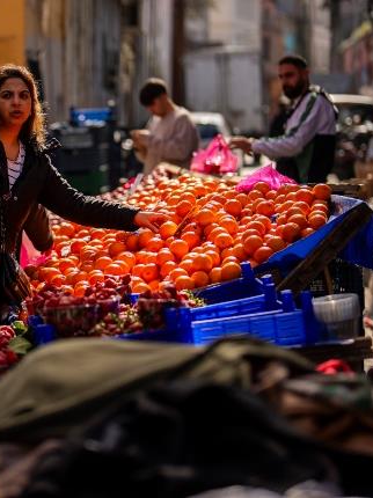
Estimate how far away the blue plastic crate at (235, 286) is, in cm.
703.5
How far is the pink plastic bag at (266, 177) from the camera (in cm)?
884.4
